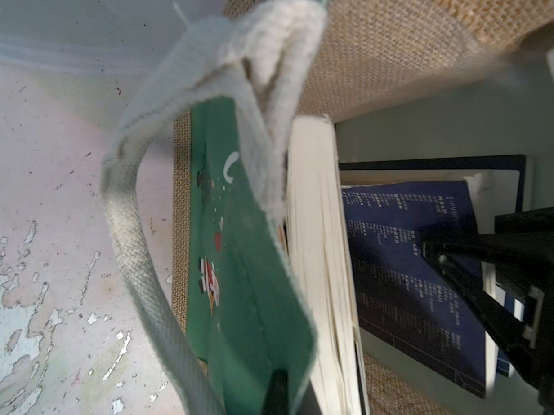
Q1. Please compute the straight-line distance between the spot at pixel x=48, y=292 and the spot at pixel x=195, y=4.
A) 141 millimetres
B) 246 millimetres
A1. B)

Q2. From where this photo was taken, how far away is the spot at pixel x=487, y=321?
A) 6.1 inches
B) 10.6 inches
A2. A)

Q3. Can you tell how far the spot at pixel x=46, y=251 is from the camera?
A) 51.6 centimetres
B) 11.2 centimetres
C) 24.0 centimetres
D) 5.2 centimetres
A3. C)

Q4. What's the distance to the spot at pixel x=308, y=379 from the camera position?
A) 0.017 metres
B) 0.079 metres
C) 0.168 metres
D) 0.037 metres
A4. B)

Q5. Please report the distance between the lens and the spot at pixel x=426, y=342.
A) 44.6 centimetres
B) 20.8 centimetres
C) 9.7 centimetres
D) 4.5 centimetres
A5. B)

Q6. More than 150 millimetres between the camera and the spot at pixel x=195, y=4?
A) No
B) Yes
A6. B)

